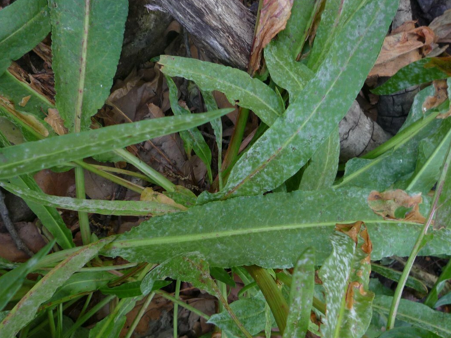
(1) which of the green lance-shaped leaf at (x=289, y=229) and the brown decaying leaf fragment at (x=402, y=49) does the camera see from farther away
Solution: The farther one is the brown decaying leaf fragment.
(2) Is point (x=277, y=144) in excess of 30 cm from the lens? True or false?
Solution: false
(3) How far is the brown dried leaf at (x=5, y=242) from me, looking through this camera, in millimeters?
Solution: It's roughly 259 mm from the lens.
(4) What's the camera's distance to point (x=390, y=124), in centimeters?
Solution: Close to 29.2 cm.
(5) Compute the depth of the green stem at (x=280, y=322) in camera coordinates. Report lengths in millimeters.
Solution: The depth is 185 mm.
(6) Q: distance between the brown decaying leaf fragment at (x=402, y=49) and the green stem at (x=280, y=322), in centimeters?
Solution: approx 16.7 cm
